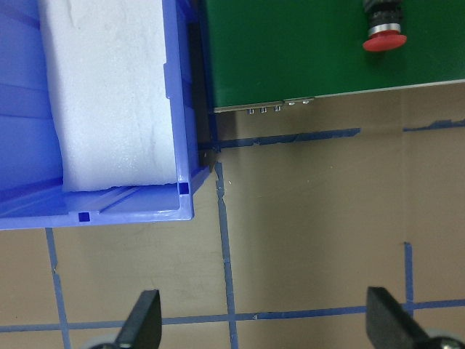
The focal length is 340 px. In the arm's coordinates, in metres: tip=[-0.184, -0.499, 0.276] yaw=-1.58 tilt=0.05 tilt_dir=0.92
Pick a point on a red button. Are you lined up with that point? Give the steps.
Red button: at (385, 42)
Where the gripper would land: (253, 200)
Gap right in the picture ≈ 0.129 m
Gap up in the picture ≈ 0.170 m
Picture right, in the arm's axes = (cos(yaw), sin(yaw)) = (cos(-1.58), sin(-1.58)) = (-0.009, -1.000)
Picture up, in the arm's axes = (-sin(yaw), cos(yaw)) = (1.000, -0.009)
Move = gap right · picture right + gap up · picture up = 0.129 · (-0.009, -1.000) + 0.170 · (1.000, -0.009) = (0.169, -0.131) m
Goal = tip + move = (-0.184, -0.499) + (0.169, -0.131) = (-0.015, -0.630) m
Distance to move = √(0.169² + (-0.131)²) = 0.214 m
Lined up (within 0.02 m)? 0.214 ≥ 0.02, so no
